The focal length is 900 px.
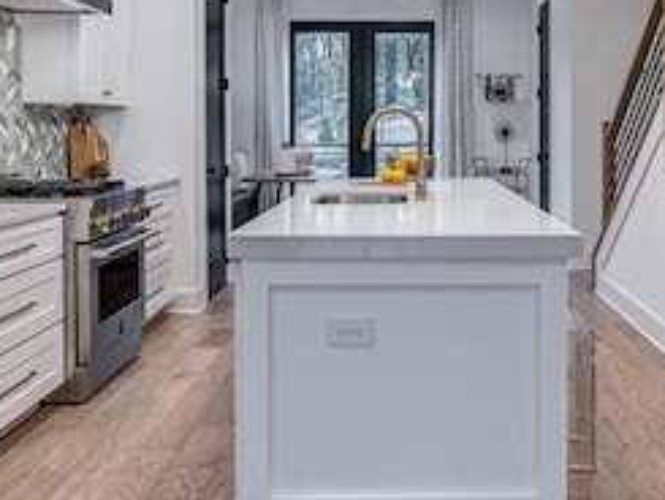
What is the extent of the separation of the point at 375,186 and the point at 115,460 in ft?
5.00

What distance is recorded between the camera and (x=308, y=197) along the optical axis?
3715mm

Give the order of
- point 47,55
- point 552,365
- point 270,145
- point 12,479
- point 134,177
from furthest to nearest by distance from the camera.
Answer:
point 270,145, point 134,177, point 47,55, point 12,479, point 552,365

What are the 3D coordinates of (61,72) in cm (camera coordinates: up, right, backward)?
(93, -139, -467)

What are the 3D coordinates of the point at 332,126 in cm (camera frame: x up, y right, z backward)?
(136, 1, -970)

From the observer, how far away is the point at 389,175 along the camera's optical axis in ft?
12.7

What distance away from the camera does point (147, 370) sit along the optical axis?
179 inches

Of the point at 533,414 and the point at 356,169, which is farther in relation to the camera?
the point at 356,169

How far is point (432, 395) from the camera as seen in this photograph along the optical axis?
246 centimetres

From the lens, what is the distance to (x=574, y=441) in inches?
108

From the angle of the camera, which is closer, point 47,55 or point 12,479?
point 12,479

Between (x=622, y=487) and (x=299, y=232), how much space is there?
1.43 m

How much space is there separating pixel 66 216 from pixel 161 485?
1367 millimetres

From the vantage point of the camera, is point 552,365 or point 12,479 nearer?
point 552,365

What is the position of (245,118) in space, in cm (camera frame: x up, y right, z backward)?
(142, -91, -951)

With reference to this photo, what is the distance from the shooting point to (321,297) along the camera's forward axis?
2449mm

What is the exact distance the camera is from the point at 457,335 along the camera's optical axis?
7.99 ft

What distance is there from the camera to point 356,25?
9519 mm

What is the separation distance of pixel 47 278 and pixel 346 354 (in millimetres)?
1824

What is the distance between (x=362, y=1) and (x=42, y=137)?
5.28m

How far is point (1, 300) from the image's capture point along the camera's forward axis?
11.2 feet

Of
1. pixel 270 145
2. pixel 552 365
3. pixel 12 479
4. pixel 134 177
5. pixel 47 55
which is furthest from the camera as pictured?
pixel 270 145

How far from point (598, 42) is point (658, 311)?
9.40 feet
